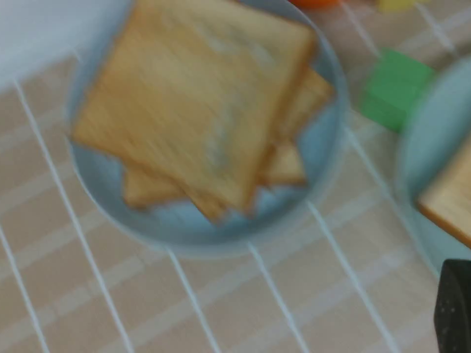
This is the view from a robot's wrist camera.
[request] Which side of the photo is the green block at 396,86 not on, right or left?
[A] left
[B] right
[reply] [A] left
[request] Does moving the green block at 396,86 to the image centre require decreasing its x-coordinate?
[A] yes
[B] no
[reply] [A] yes
